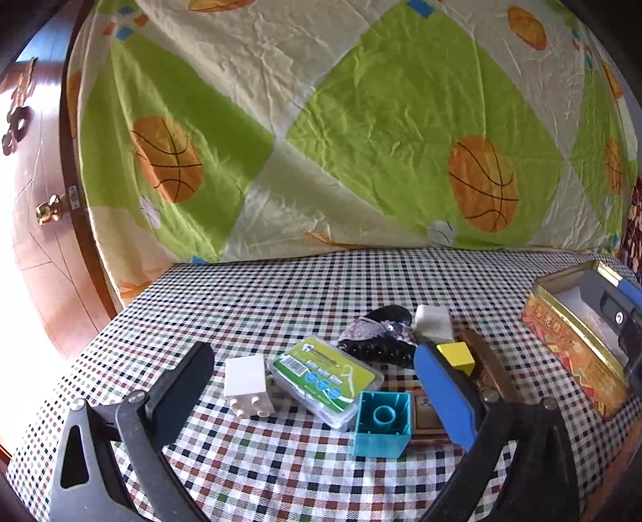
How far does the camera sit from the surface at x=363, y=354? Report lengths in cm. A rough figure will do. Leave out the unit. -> 20
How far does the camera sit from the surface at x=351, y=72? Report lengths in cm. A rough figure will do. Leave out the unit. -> 25
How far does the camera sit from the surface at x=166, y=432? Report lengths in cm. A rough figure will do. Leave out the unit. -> 6
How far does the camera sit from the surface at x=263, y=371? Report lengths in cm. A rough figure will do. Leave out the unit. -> 17
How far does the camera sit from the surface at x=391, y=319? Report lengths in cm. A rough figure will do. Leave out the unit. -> 21
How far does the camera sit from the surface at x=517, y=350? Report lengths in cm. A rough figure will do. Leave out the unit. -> 18
